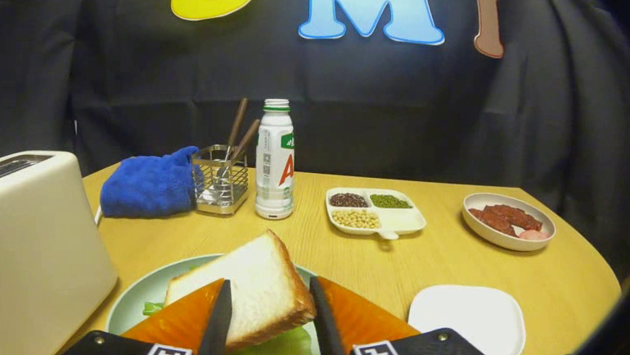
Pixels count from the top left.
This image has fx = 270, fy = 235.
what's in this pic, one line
A robot gripper's view of a wooden table set with food, with bread over a green plate in front and a black cloth backdrop behind.
Along the viewing direction, how far away is the point at (92, 243)? Round it.
approximately 7 in
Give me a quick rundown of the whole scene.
A gripper with orange fingers is at a slice of bread over a pale green plate with some green leaves on it. Around it on the wooden table are a white appliance with a slot on top, a blue cloth, a metal mesh holder with utensils, a white bottle, a divided dish of beans or grains, an empty white plate and a bowl of reddish food. A black cloth hangs behind the table with colorful cutouts along the top.
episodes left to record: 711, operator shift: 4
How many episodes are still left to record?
711 episodes
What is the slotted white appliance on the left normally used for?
It's normally used for toasting slices of bread.
